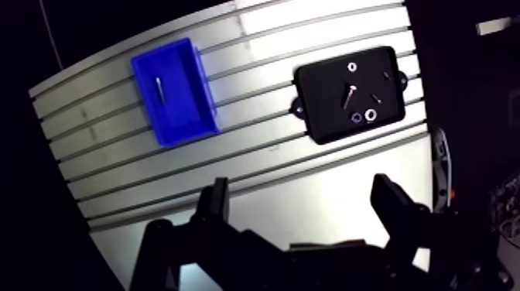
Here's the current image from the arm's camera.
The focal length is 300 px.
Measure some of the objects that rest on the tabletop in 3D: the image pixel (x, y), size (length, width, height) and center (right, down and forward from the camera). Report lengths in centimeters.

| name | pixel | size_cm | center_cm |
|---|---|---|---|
| blue plastic bin | [171, 78] | [17.1, 10.9, 7.6] | [-13.6, -9.2, 48.3] |

